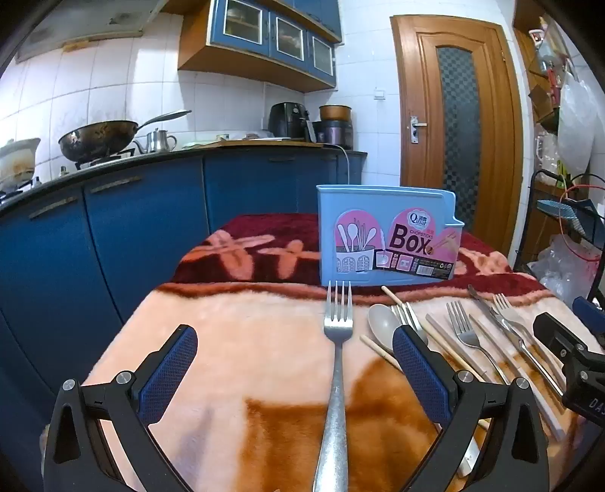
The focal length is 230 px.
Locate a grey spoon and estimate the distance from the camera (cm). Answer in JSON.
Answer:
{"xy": [382, 325], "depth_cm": 18.7}

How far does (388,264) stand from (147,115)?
1189mm

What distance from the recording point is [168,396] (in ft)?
0.223

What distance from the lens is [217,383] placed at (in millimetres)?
142

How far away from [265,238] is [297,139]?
33.39 inches

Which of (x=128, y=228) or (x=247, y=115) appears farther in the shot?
(x=247, y=115)

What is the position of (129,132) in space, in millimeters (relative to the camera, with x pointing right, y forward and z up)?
(-564, 548, 425)

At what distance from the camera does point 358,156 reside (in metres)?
1.453

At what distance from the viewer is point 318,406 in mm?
128

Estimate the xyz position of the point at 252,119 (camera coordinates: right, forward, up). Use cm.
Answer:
(-28.4, 127.0, 87.8)

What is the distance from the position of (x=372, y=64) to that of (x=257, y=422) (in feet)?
6.184

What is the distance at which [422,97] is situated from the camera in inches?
40.49

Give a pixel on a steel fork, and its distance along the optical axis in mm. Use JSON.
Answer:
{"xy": [338, 359], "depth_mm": 163}

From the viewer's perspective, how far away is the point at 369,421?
113mm

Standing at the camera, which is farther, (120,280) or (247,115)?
(247,115)

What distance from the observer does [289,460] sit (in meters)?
0.093

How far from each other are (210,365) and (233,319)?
0.181 feet

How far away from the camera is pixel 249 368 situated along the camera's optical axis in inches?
6.15

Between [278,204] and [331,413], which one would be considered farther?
[278,204]
